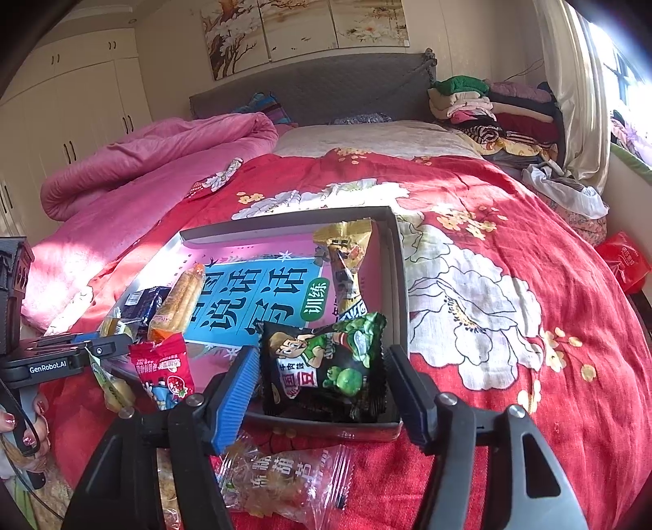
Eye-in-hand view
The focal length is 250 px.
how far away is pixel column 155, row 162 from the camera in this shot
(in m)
0.60
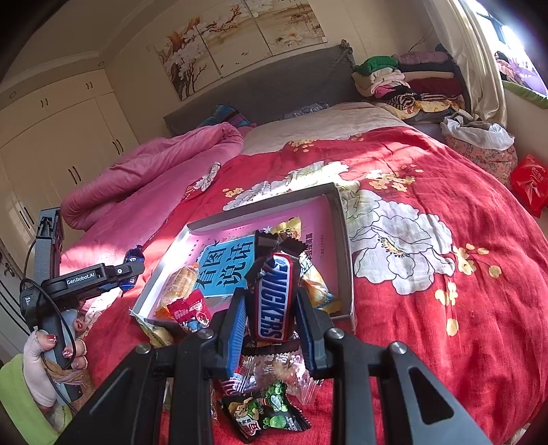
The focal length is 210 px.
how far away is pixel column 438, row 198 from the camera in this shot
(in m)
0.23
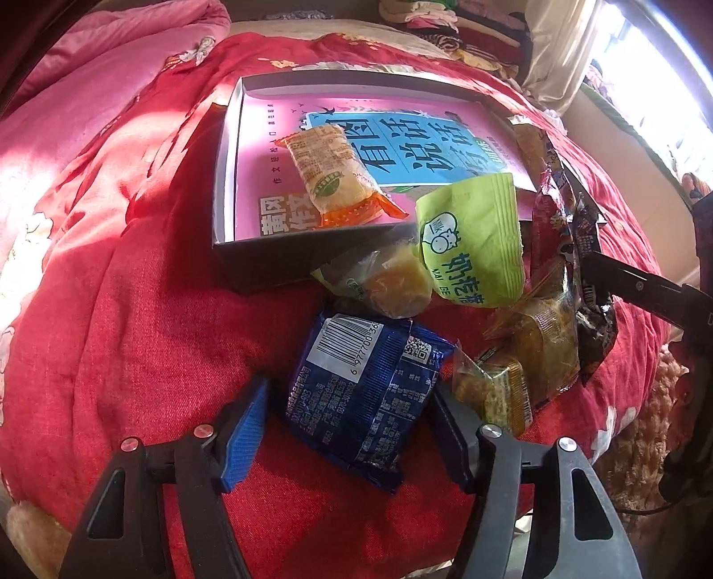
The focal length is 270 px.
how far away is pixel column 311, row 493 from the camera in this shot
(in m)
0.09
